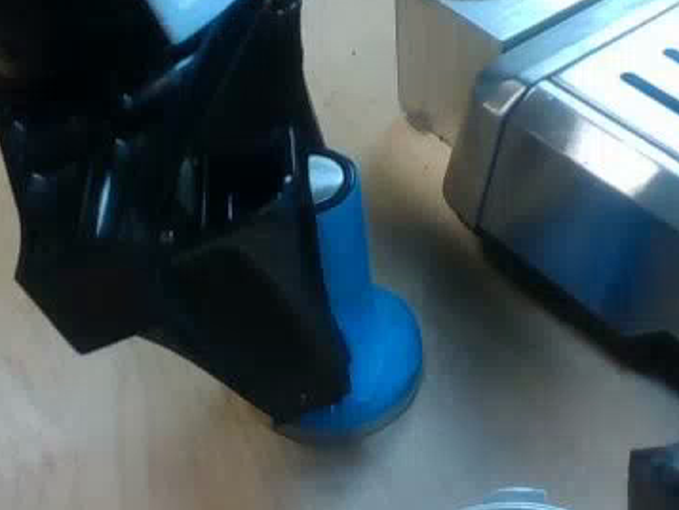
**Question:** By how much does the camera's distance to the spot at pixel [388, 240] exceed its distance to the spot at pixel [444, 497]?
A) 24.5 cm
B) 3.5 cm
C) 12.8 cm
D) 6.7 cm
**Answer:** D

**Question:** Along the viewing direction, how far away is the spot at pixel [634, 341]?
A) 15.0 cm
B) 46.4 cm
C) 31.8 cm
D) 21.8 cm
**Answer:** C

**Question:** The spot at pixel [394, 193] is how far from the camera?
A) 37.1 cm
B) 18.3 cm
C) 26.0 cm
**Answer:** A

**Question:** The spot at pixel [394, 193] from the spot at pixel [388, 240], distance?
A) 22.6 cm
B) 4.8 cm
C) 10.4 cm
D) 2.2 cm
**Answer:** D

